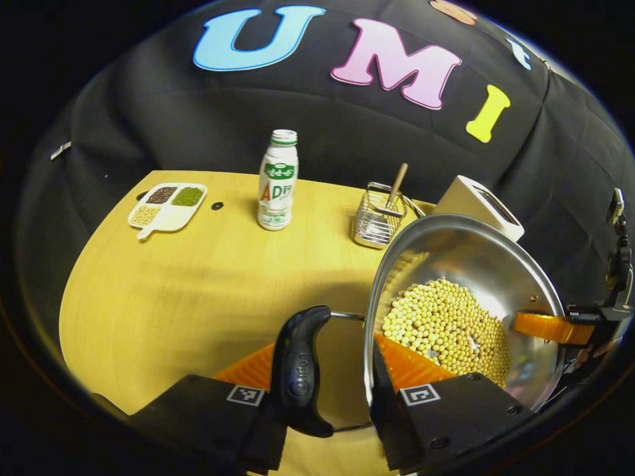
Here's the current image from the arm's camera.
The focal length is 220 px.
The wooden stick @ column 398, row 182 to the steel pot @ column 469, row 258, how far? 25.5 centimeters
Okay, the steel pot @ column 469, row 258 versus the wooden stick @ column 398, row 182: which one's closer to the camera? the steel pot
Is the camera more than 20 centimeters away from the milk bottle @ column 278, row 182? Write 1 for yes and 0 for no. 1
Please compute the straight-line distance between the milk bottle @ column 278, row 182 and the spot at pixel column 275, row 277. 17.3 centimeters
Depth of the spot at pixel column 303, row 385 from the viewer? 7.1 centimeters
Would you say the spot at pixel column 256, row 123 is behind the spot at pixel column 376, row 288, depth-wise, from the camera's view? Write 1 for yes and 0 for no. 1
Tell me if the spot at pixel column 180, row 371 is farther away than the spot at pixel column 275, row 277. Write 1 for yes and 0 for no. 0
I'd like the distance from the camera to the spot at pixel column 434, row 357. 15.0 centimeters
